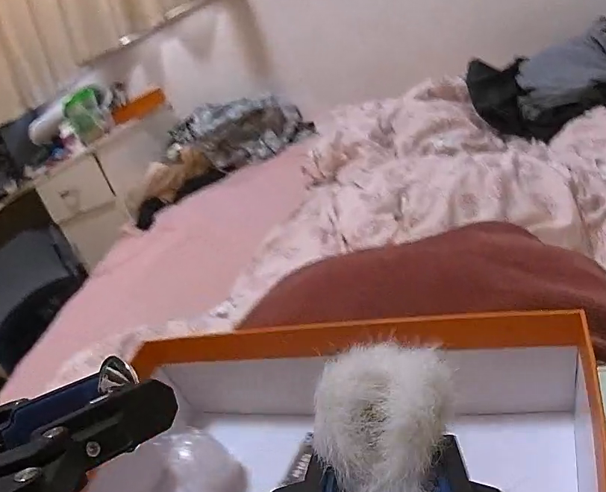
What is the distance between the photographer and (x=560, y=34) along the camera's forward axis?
985 mm

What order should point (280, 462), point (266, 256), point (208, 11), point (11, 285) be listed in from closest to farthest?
1. point (280, 462)
2. point (266, 256)
3. point (208, 11)
4. point (11, 285)

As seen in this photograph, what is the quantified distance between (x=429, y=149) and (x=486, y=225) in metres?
0.539

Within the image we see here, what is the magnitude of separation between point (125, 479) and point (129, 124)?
139.2 centimetres

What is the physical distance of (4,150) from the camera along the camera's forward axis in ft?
5.534

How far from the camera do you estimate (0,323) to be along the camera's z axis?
4.724ft

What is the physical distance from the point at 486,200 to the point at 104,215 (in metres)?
1.232

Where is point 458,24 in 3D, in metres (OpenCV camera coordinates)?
(0.386, -0.622, 1.097)

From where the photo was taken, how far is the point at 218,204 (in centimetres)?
119.6

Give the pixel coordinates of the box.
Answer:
(595, 431)

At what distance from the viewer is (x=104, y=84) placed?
1.595 m

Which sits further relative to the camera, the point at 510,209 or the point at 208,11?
the point at 208,11

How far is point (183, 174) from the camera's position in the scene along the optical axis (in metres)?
1.382

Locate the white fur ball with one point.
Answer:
[383,423]

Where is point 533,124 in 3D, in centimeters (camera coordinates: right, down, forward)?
(45.3, -26.7, 83.3)

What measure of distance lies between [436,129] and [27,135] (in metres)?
1.707

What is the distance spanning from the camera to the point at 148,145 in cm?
146.9

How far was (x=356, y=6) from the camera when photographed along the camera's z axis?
1179 mm

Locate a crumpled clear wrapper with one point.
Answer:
[204,469]

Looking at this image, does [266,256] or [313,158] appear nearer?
[266,256]
